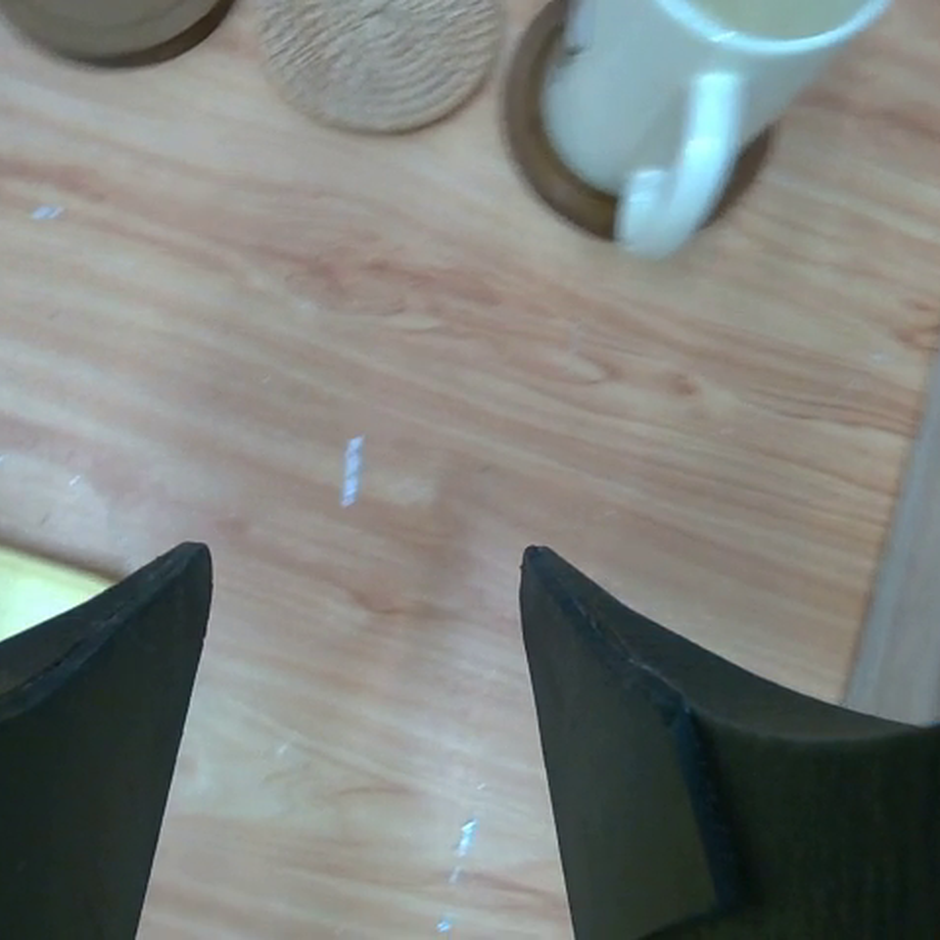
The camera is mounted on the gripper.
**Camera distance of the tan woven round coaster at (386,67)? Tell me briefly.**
I'd estimate 30.2 cm.

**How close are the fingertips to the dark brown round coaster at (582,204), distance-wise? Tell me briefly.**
21.0 cm away.

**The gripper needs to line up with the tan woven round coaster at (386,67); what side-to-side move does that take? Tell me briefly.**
Approximately 0.3 cm right.

